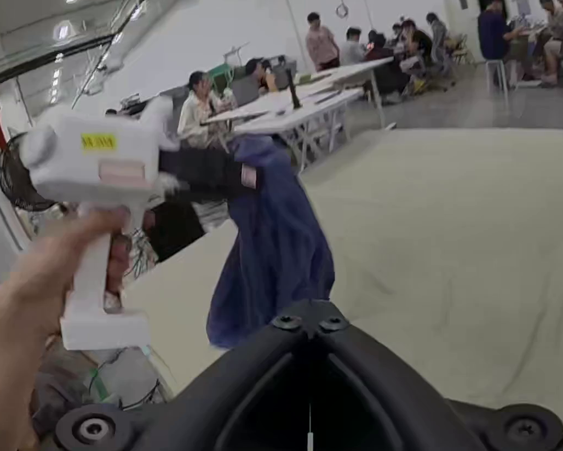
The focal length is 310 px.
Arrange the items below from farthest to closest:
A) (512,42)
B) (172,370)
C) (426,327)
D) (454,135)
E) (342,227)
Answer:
(512,42) > (454,135) > (342,227) > (172,370) > (426,327)

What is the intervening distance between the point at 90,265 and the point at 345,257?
631 mm

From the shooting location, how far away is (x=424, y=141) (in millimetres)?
1263

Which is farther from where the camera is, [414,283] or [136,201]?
[414,283]

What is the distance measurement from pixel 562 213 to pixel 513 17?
6.479 metres

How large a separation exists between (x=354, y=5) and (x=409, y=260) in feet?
25.792

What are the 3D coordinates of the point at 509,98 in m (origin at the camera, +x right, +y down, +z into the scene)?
(2.710, -1.395, 2.802)

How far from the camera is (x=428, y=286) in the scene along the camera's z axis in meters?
0.599

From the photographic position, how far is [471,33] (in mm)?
4788

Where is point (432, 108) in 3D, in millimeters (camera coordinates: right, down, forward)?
(1854, -1384, 3321)

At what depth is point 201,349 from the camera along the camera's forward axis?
672 millimetres

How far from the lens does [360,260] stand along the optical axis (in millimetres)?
754

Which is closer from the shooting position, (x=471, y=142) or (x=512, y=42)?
(x=471, y=142)

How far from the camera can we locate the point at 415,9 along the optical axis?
526.7 centimetres

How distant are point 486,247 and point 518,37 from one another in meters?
3.794

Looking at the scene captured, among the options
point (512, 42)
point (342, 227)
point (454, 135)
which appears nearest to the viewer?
point (342, 227)

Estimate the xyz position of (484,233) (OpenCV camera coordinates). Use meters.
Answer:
(0.487, 0.037, 0.653)

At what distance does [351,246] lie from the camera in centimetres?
81.2

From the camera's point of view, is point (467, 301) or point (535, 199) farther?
point (535, 199)

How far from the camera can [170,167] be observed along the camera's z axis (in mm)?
282

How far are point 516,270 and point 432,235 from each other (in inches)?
9.48

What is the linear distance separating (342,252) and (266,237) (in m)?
0.477

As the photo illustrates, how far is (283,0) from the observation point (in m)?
7.318
